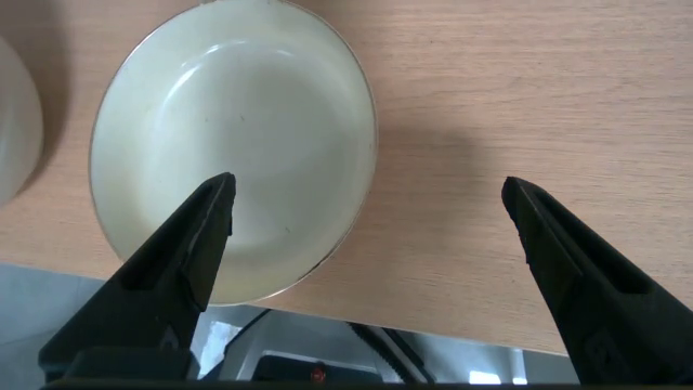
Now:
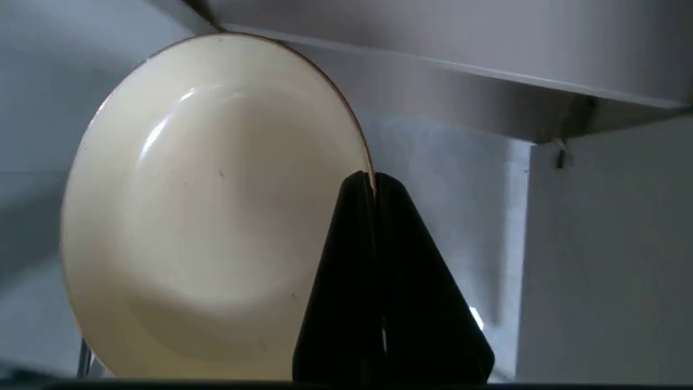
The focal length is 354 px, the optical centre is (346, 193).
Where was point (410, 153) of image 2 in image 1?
hidden
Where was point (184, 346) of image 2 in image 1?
out of view
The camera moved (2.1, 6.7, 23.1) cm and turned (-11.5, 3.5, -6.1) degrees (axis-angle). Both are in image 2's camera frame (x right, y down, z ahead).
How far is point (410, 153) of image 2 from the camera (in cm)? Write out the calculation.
Match in image 1: hidden, so can't triangulate
Estimated depth ≈ 68.5 cm
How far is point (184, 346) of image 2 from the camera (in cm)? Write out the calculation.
Match in image 1: out of view, so can't triangulate
Estimated depth ≈ 15.8 cm
